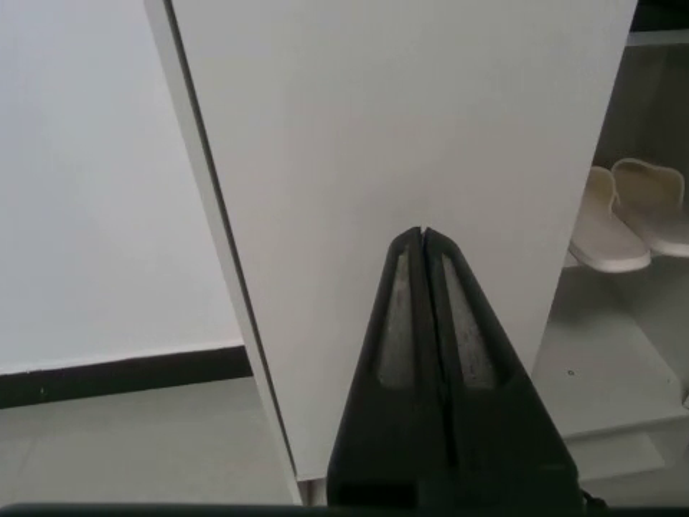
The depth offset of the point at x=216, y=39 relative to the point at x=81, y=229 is -0.397 m.
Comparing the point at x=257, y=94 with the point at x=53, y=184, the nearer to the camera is the point at x=257, y=94.
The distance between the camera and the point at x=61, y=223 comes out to 0.618 m.
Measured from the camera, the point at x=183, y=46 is 0.228 m away.
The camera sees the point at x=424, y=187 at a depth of 0.295 m.
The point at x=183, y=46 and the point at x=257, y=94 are 0.039 m apart.
